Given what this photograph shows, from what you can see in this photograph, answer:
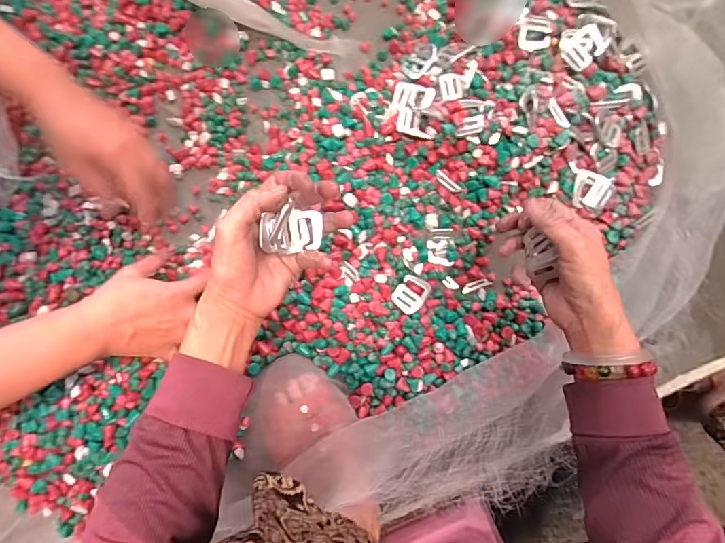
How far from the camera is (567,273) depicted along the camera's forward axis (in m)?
0.34

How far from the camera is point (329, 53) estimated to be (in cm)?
53.6

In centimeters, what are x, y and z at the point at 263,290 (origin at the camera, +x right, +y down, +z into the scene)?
(-8.1, 1.6, 35.1)

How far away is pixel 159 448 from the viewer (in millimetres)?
307

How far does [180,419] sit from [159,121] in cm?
38.8

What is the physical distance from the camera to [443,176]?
0.49m

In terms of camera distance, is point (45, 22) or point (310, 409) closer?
point (310, 409)

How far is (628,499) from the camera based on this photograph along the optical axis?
31.1cm

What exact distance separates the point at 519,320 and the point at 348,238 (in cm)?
22.0

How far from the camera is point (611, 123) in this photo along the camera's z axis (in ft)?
1.60

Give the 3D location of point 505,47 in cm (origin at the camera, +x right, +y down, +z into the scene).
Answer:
(16.2, -25.2, 48.6)

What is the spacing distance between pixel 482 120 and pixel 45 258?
51.3 cm

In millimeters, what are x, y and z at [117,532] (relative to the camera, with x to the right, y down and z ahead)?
(-163, 174, 287)

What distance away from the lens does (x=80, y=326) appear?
383 millimetres

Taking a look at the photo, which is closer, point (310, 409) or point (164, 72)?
point (310, 409)

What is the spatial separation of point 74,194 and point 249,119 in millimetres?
221

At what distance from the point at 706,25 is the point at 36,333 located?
30.51 inches

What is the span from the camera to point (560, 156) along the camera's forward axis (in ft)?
1.58

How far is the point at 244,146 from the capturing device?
20.85 inches

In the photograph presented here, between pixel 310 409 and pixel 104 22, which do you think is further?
pixel 104 22

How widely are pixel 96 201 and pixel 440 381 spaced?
1.480 ft
